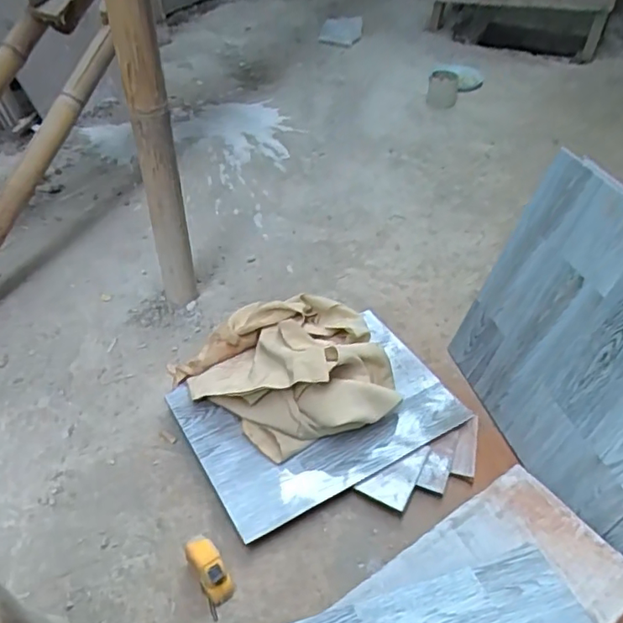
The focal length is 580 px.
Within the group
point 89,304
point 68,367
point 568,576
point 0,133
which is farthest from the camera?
point 0,133

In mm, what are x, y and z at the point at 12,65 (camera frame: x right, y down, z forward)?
(-583, -478, 1122)

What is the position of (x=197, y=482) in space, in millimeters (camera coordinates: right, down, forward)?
(-166, 250, 842)

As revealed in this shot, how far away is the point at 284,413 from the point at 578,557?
415 mm

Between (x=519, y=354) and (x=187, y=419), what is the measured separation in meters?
0.53

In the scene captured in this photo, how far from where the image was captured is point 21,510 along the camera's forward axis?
80.3cm

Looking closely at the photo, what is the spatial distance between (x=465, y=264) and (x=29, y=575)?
0.98m

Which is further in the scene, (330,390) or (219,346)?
(219,346)

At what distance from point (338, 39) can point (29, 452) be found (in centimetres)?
208.4

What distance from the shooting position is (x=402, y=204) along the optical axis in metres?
1.45

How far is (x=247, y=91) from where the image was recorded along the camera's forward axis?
2.04 metres

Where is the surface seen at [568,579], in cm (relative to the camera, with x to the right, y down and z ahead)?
(30.4, 31.7, 68.0)

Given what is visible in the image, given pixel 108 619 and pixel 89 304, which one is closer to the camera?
pixel 108 619

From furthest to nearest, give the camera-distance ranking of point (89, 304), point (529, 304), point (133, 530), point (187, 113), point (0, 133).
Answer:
point (187, 113)
point (0, 133)
point (89, 304)
point (529, 304)
point (133, 530)

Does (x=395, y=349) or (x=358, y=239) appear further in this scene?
(x=358, y=239)

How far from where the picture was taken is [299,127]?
1.85 meters

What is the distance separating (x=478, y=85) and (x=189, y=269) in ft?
5.09

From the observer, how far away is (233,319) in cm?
92.4

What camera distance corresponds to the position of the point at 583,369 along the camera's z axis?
0.78m

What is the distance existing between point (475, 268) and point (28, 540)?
3.161 ft

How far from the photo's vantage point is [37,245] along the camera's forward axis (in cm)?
127.6

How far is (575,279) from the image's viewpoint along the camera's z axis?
2.631ft

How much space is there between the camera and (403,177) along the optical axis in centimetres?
155.1
